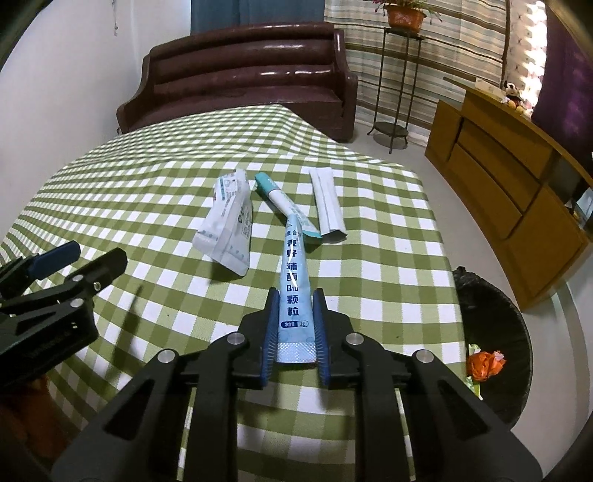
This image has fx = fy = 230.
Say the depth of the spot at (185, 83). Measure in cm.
Its depth is about 149.5 cm.
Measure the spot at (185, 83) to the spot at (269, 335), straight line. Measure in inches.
Close to 87.5 in.
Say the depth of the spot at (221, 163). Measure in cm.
It's 24.3 cm away.
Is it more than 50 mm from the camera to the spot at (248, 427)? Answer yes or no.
Yes
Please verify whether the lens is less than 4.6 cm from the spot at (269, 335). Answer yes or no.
No
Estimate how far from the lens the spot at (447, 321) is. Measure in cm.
The camera is 12.2 cm from the spot at (447, 321).
